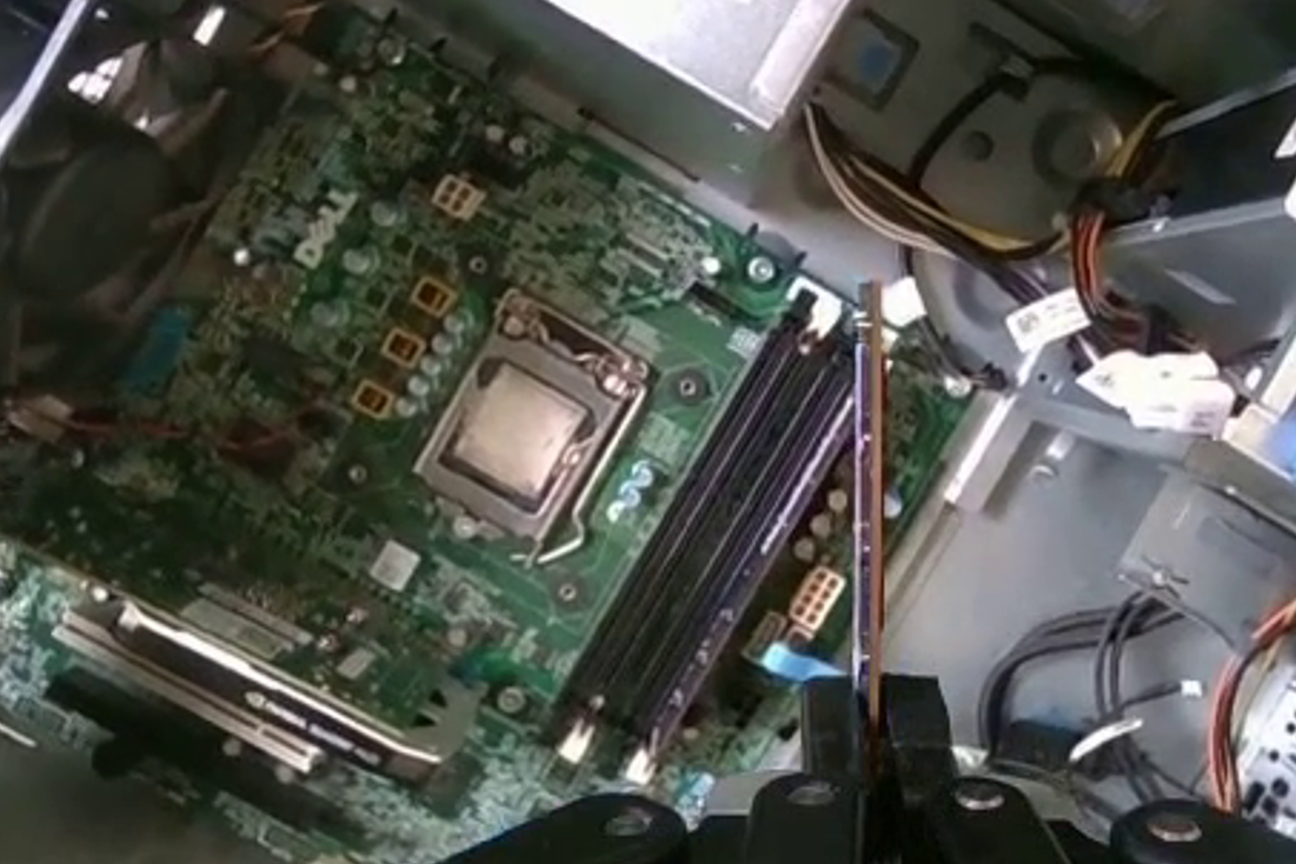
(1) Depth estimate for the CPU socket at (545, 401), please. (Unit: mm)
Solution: 350mm
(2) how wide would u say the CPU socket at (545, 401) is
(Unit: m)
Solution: 0.049m
